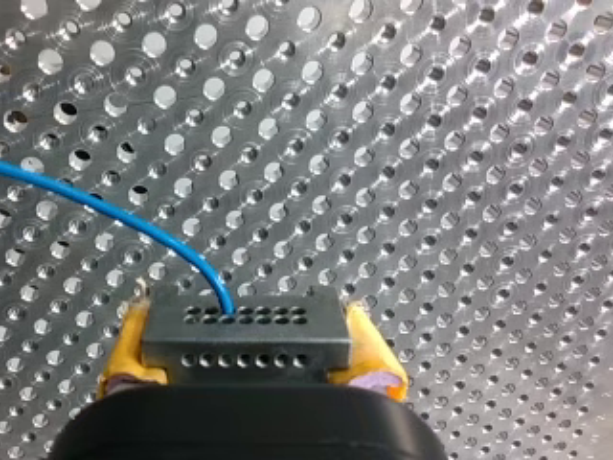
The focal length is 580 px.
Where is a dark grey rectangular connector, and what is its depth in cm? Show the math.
Position in the image: (280, 342)
Opposite edges: (144, 335), (347, 335)
Size in the image = 347 - 144 = 203 px
Physical size ≈ 4.0 cm
Depth = focal length * physical size / size in the image = 580 * 4.0 / 203 = 11.4 cm
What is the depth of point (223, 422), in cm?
7.8
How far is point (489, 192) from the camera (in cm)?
27.0
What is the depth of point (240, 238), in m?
0.269
